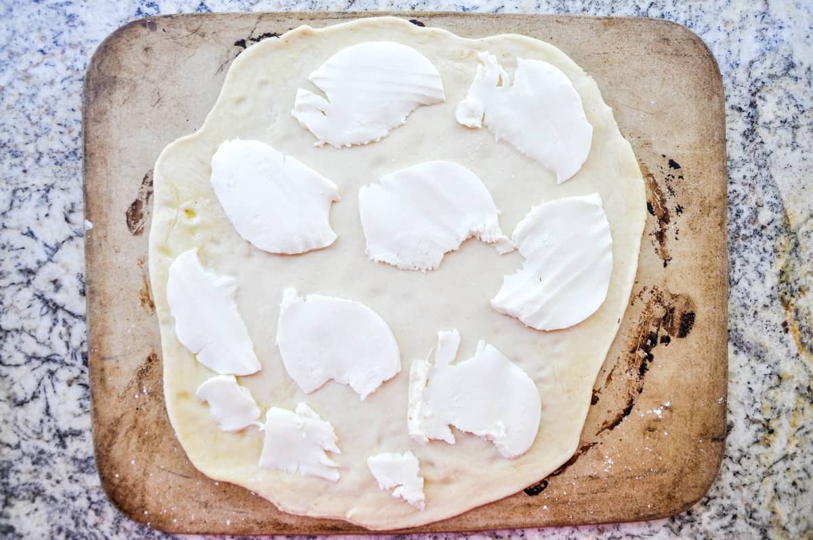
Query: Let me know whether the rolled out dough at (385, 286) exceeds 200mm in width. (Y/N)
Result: Y
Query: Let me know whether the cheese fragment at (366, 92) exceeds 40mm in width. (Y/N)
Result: Y
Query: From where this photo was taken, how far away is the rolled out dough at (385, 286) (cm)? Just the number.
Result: 41.6
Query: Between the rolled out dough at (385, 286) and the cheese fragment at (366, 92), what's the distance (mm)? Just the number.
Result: 114
